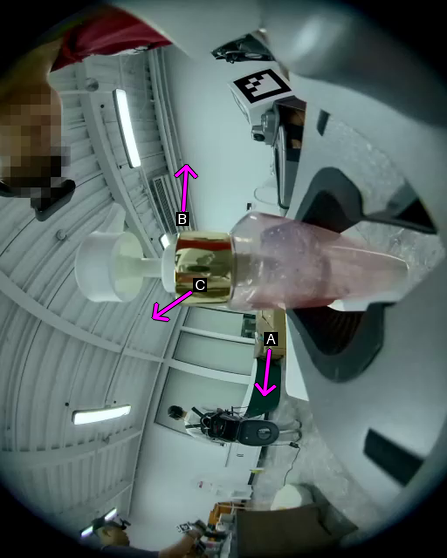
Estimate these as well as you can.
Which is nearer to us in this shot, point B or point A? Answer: point A
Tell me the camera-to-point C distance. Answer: 2.95m
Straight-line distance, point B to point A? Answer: 5.03m
